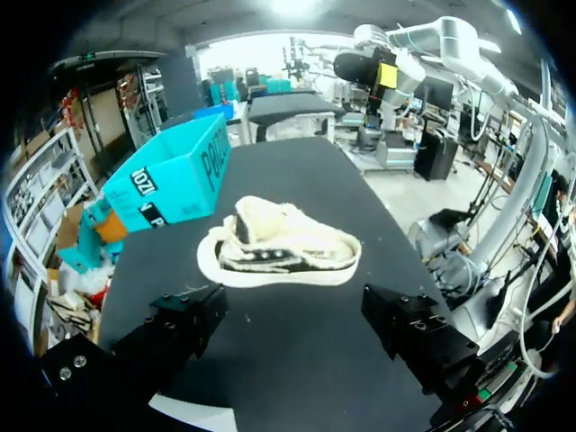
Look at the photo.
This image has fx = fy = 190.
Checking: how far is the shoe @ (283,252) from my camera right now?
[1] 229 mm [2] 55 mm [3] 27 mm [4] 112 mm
1
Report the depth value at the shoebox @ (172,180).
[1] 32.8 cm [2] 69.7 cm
1
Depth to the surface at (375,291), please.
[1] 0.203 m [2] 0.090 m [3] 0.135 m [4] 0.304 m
2
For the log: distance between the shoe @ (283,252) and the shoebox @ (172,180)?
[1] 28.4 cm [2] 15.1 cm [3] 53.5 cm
1
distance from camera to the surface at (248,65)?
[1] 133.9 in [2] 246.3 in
1
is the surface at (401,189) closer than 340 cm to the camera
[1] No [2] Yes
2
